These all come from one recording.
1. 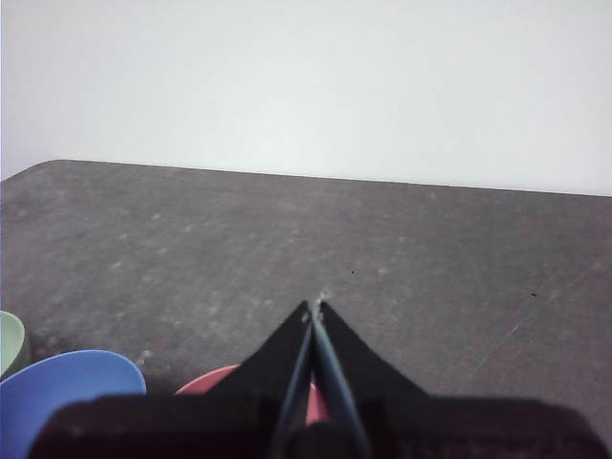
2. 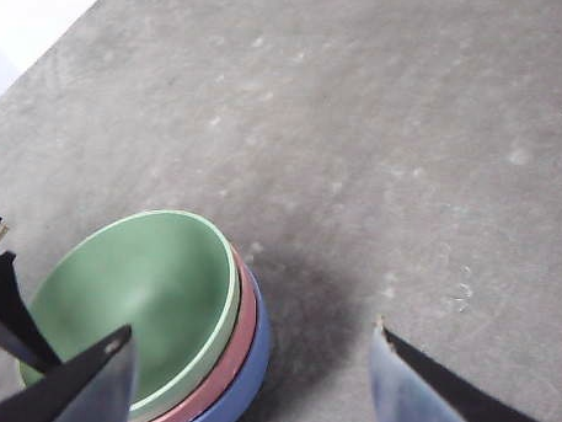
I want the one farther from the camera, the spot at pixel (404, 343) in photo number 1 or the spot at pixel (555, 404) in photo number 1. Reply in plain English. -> I'd go with the spot at pixel (404, 343) in photo number 1.
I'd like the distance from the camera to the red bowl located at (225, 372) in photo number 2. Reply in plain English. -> The red bowl located at (225, 372) in photo number 2 sits about 32 centimetres away.
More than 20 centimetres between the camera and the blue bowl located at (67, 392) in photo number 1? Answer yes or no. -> yes
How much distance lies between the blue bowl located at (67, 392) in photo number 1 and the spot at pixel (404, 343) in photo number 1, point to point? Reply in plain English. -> Somewhere around 34 centimetres.
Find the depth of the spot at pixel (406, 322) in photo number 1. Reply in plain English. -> The camera is 51 centimetres from the spot at pixel (406, 322) in photo number 1.
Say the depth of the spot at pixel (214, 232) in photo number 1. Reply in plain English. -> It's 69 centimetres away.
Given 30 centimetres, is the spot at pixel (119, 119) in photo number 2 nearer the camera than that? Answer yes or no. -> no
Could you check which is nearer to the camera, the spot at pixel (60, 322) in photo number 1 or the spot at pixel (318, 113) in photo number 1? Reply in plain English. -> That's the spot at pixel (60, 322) in photo number 1.
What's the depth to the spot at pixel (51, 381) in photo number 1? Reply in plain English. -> The depth is 39 centimetres.
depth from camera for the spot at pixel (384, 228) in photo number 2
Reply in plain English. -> 45 centimetres from the camera.
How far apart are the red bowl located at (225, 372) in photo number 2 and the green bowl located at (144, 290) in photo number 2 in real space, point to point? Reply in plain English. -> It's about 13 centimetres.
